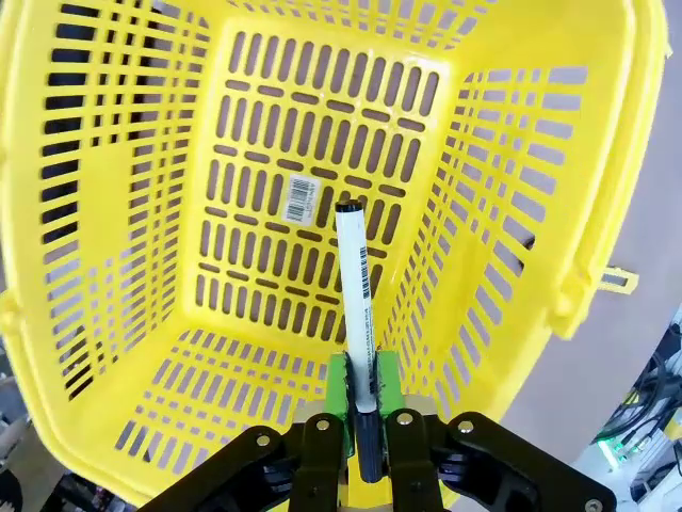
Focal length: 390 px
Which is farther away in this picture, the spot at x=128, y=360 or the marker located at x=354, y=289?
The spot at x=128, y=360
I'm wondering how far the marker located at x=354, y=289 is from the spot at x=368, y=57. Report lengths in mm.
205 millimetres
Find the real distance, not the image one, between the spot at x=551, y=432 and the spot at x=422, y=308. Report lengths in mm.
313 millimetres
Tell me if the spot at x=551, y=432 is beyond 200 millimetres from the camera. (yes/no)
Yes
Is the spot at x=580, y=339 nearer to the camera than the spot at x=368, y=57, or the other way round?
The spot at x=368, y=57
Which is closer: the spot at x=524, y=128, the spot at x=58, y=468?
The spot at x=524, y=128
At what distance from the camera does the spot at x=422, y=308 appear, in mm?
255 millimetres
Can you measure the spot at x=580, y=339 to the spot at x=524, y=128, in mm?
286 millimetres
